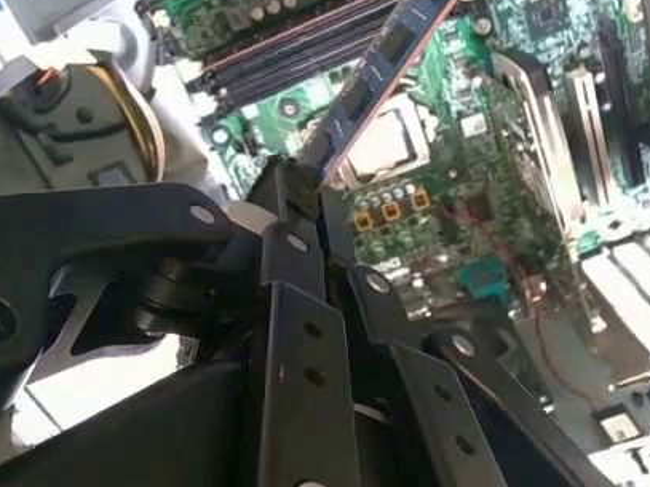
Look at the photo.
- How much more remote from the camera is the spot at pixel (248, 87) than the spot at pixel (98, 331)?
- 9.8 in.
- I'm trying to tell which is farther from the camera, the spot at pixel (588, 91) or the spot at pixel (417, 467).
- The spot at pixel (588, 91).
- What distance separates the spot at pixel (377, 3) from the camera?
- 12.9 in.
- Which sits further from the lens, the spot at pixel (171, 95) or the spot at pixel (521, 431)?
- The spot at pixel (171, 95).
